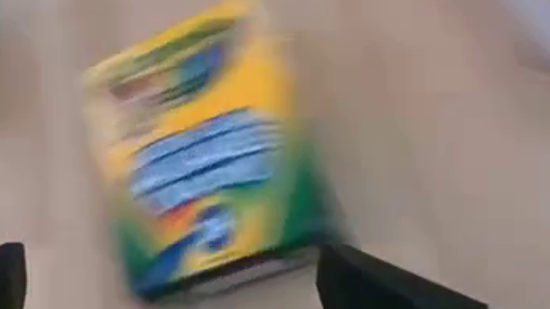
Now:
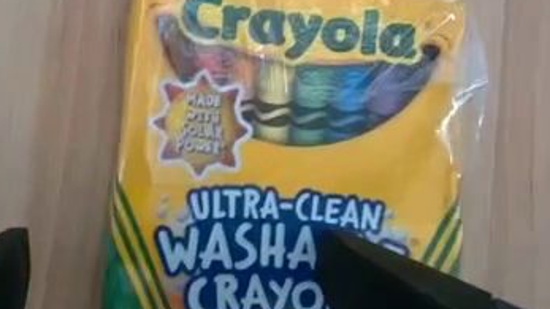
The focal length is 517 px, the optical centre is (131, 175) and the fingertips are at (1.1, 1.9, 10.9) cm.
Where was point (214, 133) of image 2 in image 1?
[146, 116]
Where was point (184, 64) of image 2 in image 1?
[124, 93]
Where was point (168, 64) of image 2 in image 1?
[116, 97]
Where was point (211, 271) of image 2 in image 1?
[160, 187]
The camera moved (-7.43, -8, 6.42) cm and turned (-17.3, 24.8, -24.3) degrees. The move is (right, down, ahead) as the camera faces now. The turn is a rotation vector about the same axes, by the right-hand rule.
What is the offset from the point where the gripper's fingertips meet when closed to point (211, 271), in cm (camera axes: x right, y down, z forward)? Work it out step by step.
Same point in image 1: (160, 187)
Lens distortion: small
Without the rotation = (160, 187) rotated by (17.3, -24.8, 24.3) degrees = (-44, -15)
Parallax in y = -15 - 271 = -286 px
Pixels from centre = -15 - 175 = -190 px
Depth = (focal length * move down - pixels from centre * move ahead) / parallax = (517 * (-8) - (-190) * 6.42) / (-286) = (-4136 - (-1219.8)) / (-286) = -2916.2 / (-286) = 10.2 cm
Right of the camera = (x - centre x) * depth / focal length = (211 - 131) * 10.2 / 517 = 1.6 cm
Down from the camera = (y - centre y) * depth / focal length = (271 - 175) * 10.2 / 517 = 1.9 cm
From the fingertips = (right, down, depth) - fingertips = (1.6, 1.9, 10.2) - (1.1, 1.9, 10.9) = (0.5, 0.0, -0.7) cm
Would closing now pinch that exact spot? yes
